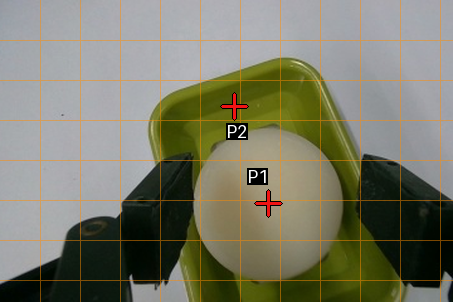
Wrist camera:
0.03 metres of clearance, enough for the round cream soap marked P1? no
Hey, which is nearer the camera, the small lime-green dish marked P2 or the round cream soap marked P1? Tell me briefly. The round cream soap sits closer.
